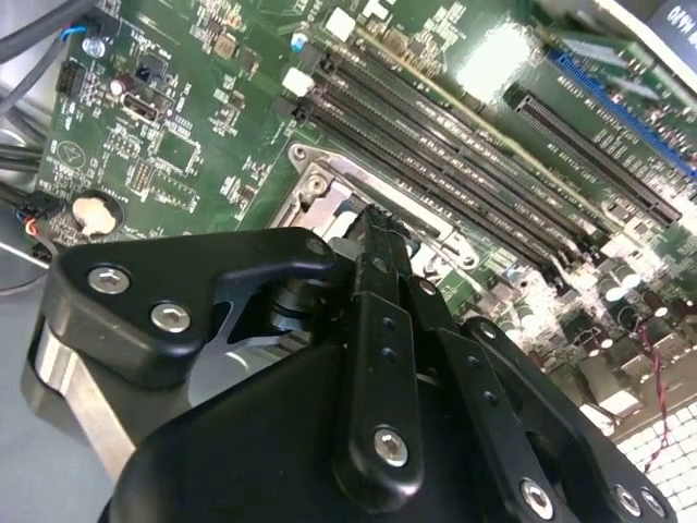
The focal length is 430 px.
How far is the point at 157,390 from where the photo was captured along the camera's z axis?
0.069 meters

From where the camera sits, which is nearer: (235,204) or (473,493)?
(473,493)

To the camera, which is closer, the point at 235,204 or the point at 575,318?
the point at 235,204

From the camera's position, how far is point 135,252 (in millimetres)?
79

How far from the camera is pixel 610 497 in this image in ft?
0.248

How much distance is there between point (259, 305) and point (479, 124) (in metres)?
0.118

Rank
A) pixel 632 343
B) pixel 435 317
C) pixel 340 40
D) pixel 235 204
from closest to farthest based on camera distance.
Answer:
pixel 435 317 → pixel 340 40 → pixel 235 204 → pixel 632 343

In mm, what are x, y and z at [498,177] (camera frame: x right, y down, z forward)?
(64, -35, 181)

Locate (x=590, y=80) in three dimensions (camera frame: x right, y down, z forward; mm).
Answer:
(86, -63, 150)

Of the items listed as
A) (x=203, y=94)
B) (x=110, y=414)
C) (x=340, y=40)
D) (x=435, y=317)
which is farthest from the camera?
(x=203, y=94)

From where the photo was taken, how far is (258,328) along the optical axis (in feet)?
0.343

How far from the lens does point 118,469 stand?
2.49 inches

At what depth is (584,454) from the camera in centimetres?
8.4

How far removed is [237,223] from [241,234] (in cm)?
10.9

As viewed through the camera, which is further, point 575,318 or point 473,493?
point 575,318

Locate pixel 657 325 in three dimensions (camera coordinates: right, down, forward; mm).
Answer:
(155, 33, 213)

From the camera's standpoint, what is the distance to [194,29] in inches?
6.28

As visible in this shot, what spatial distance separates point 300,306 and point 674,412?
20.3 centimetres

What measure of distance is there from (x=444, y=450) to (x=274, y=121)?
14.3cm

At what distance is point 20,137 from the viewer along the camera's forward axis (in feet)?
0.661

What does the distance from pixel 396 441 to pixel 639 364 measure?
210 mm

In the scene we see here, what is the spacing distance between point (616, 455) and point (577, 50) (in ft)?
0.362

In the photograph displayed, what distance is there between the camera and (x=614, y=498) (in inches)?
2.97
